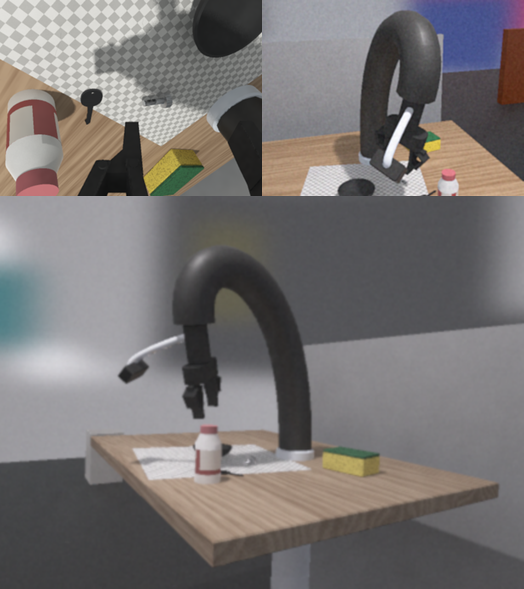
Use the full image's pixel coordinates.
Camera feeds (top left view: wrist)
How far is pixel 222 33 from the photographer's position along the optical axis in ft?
0.791

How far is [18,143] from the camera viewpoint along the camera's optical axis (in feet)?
0.547

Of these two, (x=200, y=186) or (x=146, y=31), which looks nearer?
(x=146, y=31)

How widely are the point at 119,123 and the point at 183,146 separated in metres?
0.171

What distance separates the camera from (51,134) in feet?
0.595

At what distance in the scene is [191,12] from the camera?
0.216 m

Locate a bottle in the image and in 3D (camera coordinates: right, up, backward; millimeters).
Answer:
(33,143), at (-75, -35, -166)

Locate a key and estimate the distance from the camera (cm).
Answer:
(90, 101), 24.4 cm

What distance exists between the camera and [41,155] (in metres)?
0.165

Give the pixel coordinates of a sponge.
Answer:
(172, 172)

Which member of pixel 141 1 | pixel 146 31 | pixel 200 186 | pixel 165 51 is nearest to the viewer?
pixel 141 1

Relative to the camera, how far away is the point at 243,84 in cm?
33.7

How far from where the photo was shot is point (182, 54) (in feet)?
0.819

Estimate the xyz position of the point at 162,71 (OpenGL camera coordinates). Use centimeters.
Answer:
(3.6, 3.1, -25.7)

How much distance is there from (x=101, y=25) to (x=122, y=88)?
8.3cm

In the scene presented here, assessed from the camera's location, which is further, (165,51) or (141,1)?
(165,51)

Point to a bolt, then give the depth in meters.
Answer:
[162, 101], 0.274 meters

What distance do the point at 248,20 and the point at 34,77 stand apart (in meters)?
0.224

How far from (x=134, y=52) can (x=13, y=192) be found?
276mm

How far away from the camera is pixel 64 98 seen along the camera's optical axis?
0.232 m

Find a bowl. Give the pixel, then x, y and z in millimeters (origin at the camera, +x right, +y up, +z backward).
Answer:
(230, 24), at (105, 78, -239)

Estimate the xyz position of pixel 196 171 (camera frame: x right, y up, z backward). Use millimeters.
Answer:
(117, -132, -403)
